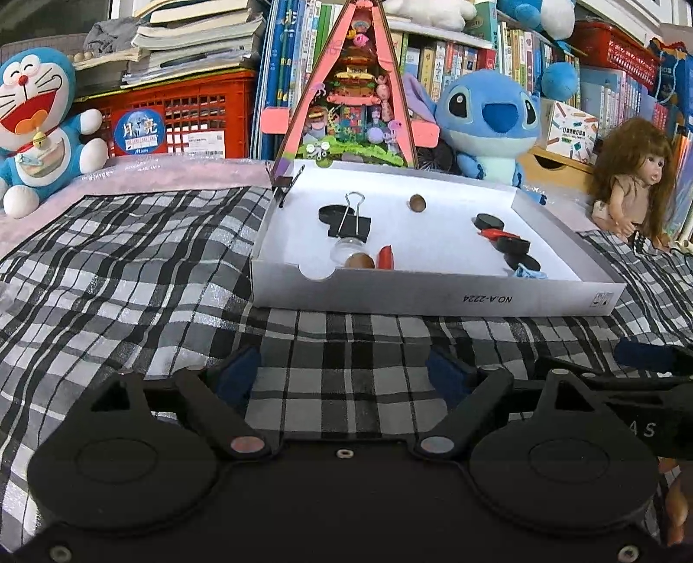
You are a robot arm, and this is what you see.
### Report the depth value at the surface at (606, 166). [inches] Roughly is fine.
16 in from the camera.

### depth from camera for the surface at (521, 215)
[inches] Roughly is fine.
Around 15 in.

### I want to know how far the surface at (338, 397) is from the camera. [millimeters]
145 mm.

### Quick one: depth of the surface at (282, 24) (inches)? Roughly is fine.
About 14 in from the camera.

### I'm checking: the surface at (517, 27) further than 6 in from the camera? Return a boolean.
true

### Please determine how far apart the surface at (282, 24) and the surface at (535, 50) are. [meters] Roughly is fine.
Estimated: 0.44 m.

